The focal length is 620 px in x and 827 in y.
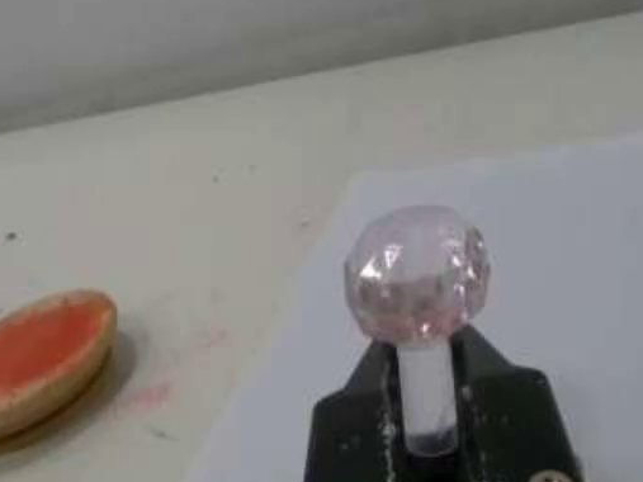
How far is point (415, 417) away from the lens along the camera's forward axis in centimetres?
11.3

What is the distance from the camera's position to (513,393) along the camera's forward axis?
0.331ft

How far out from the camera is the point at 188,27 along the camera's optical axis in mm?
509

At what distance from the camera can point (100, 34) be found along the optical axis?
1.766 ft

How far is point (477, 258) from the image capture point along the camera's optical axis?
0.373ft

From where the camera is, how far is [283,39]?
0.488 meters

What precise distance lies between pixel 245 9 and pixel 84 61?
0.523ft

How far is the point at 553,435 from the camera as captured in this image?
0.091 metres

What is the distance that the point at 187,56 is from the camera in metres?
0.522

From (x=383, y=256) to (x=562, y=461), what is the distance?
4.3 cm

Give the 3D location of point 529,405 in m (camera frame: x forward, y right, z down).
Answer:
(0.098, 0.034, 0.020)

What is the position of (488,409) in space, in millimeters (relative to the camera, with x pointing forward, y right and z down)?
(98, 28, 21)

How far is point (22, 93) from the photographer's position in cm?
59.6

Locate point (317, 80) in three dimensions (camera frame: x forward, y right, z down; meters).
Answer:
(0.475, -0.001, -0.091)

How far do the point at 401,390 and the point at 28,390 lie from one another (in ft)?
0.470
